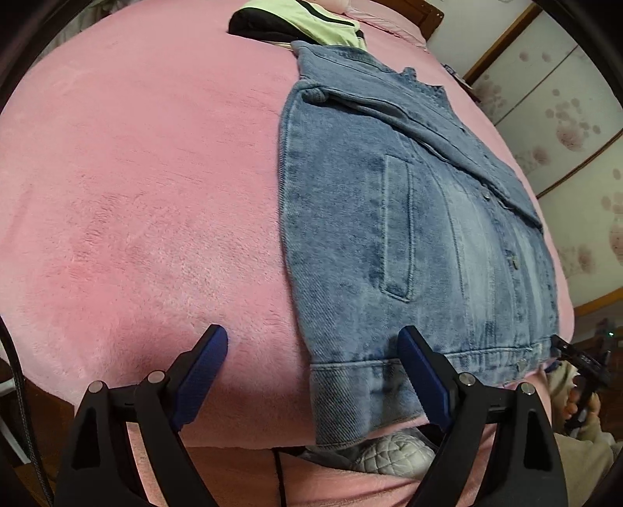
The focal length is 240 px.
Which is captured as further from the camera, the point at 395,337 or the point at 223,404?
the point at 395,337

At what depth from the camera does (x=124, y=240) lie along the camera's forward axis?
112mm

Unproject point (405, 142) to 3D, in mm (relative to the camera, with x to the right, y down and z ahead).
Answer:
(109, -139, 233)

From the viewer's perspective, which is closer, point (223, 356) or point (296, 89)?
point (223, 356)

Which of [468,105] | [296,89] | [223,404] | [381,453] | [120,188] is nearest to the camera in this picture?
[223,404]

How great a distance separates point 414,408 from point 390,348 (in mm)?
44

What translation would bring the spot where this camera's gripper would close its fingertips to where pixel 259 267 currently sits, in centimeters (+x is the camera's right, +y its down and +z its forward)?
(-2.8, -3.3, 0.3)

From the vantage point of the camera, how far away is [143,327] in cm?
9.7

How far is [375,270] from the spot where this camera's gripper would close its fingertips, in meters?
0.054

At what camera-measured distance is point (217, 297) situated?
0.388 feet

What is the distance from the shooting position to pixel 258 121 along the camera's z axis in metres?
0.183

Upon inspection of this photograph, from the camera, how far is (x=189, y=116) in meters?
0.162

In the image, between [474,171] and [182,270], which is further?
[474,171]

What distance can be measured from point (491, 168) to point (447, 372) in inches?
20.28

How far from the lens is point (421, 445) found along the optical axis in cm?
25.0

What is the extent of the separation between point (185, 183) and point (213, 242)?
0.051 m

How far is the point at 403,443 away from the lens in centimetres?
26.0

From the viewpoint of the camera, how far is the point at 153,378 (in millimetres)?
64

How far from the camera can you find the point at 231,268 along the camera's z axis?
12.8cm

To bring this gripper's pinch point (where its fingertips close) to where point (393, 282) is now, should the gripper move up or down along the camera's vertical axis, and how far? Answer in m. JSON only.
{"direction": "up", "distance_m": 0.023}

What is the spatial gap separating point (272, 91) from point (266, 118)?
0.058 m

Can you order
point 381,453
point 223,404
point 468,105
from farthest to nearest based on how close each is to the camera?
point 468,105, point 381,453, point 223,404

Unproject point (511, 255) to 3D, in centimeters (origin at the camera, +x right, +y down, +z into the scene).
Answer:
(27.0, -1.2, 23.7)

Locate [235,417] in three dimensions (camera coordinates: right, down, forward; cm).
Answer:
(-3.7, 7.6, 9.9)

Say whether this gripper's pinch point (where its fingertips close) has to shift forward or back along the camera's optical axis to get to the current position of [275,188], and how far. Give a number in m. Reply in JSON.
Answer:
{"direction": "forward", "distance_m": 0.030}

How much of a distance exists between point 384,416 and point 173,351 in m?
0.118

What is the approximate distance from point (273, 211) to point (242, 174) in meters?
0.038
